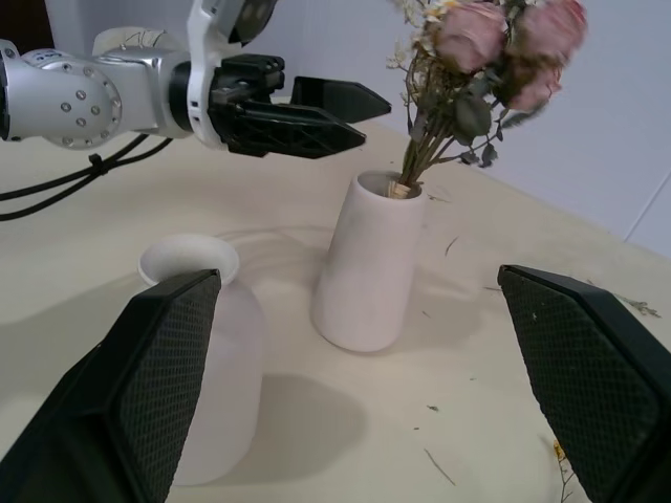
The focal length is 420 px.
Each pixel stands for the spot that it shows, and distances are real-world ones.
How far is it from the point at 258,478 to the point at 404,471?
0.094 meters

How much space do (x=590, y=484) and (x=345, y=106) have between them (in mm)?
269

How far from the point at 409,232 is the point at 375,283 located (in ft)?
0.156

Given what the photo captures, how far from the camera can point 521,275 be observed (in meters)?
0.093

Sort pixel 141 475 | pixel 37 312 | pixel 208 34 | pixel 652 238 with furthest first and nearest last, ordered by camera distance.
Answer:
1. pixel 652 238
2. pixel 37 312
3. pixel 208 34
4. pixel 141 475

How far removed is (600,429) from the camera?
0.066m

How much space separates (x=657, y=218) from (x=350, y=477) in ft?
1.936

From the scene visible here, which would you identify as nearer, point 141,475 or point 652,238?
point 141,475

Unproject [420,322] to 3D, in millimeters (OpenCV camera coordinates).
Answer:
(87, 67, 391)

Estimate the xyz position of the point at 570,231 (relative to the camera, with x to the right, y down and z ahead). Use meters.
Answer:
(0.364, -0.030, 0.618)

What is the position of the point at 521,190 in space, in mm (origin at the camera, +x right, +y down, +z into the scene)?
(330, -105, 707)

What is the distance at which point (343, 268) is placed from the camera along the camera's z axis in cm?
32.1

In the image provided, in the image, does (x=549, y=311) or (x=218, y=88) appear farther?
(x=218, y=88)

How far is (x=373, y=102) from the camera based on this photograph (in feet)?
0.952

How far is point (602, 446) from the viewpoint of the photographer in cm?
6.5

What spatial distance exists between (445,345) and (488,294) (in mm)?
106

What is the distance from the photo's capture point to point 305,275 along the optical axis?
0.420 metres

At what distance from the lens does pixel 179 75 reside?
26.2 cm

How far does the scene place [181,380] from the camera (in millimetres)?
76

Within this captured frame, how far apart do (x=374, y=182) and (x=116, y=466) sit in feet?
0.924

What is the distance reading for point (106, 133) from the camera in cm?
25.6

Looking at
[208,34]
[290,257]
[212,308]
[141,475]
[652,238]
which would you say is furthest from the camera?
[652,238]

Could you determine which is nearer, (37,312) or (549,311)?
(549,311)
